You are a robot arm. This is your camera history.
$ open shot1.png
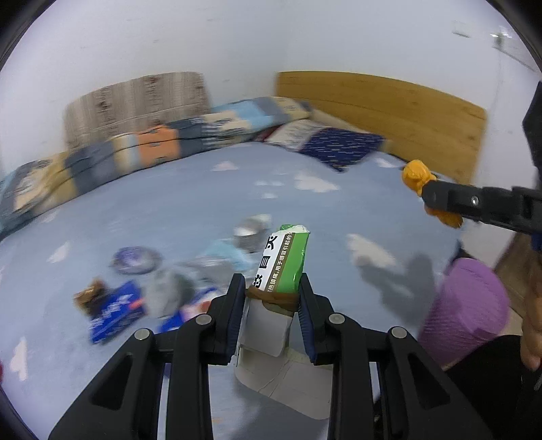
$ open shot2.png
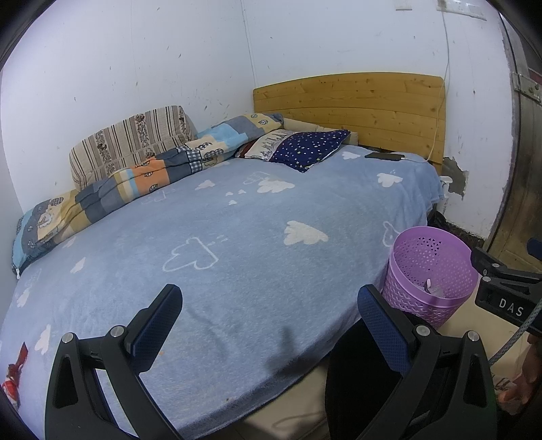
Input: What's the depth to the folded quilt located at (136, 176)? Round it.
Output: 82 centimeters
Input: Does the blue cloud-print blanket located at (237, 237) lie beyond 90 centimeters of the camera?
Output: no
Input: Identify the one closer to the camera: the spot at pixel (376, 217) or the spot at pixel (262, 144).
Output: the spot at pixel (376, 217)
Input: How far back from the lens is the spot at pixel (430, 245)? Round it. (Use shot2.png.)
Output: 39 centimeters
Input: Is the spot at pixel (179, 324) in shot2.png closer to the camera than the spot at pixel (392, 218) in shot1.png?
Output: yes
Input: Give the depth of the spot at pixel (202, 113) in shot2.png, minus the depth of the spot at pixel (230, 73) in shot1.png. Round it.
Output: 21 centimeters
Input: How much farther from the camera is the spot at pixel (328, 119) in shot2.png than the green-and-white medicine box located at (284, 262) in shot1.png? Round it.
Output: 91 centimeters
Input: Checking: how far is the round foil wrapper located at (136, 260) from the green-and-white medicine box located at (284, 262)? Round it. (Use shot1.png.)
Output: 28 centimeters
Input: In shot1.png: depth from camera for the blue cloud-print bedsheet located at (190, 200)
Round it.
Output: 50 centimeters
